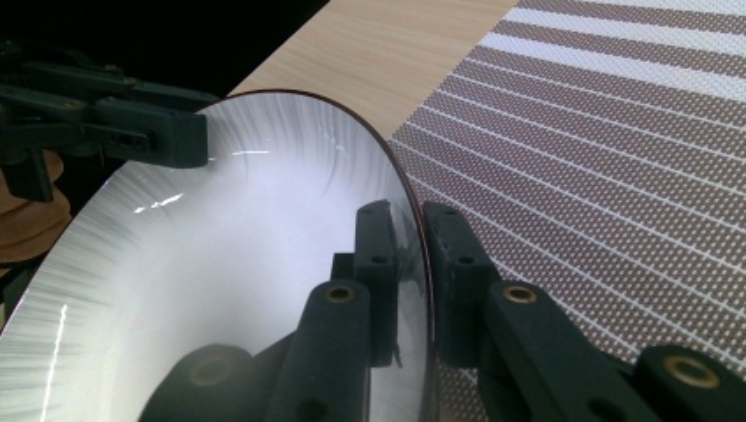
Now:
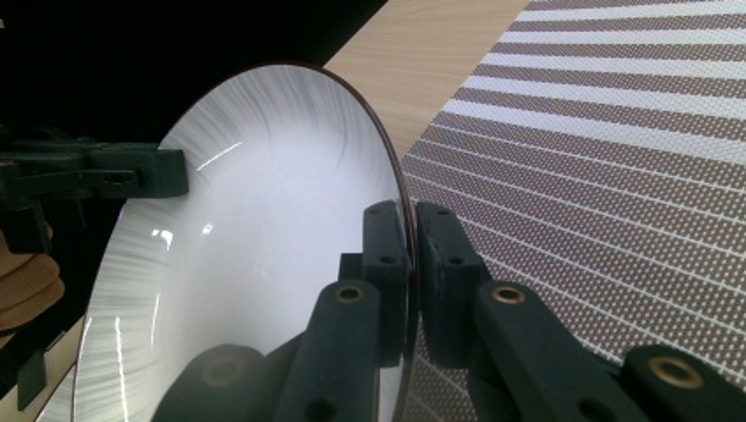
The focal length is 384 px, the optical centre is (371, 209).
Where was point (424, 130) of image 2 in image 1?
[458, 65]
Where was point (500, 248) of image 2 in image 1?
[540, 197]
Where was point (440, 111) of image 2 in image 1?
[477, 45]
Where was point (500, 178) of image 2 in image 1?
[544, 122]
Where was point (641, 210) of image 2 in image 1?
[709, 166]
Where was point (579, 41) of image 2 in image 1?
out of view
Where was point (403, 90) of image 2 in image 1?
[435, 20]
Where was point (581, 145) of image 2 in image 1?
[641, 91]
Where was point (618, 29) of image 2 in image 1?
out of view
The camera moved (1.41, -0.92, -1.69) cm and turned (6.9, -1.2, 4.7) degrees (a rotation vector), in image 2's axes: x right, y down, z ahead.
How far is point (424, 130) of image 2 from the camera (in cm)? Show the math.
In image 1: (458, 65)
Lens distortion: small
Without the rotation = (458, 65) rotated by (-6.9, 1.2, -4.7) degrees = (453, 108)
Disparity in x = 453 - 424 = 29 px
Pixels from centre = 453 - 371 = 82 px
Depth = (focal length * move right - pixels from centre * move ahead) / disparity = (384 * 1.41 - 82 * (-1.69)) / 29 = (541.44 - (-138.58)) / 29 = 680.02 / 29 = 23.4 cm
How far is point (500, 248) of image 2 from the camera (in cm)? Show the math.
In image 1: (540, 197)
Lens distortion: small
Without the rotation = (540, 197) rotated by (-6.9, 1.2, -4.7) degrees = (550, 229)
Disparity in x = 550 - 500 = 50 px
Pixels from centre = 550 - 371 = 179 px
Depth = (focal length * move right - pixels from centre * move ahead) / disparity = (384 * 1.41 - 179 * (-1.69)) / 50 = (541.44 - (-302.51)) / 50 = 843.95 / 50 = 16.9 cm
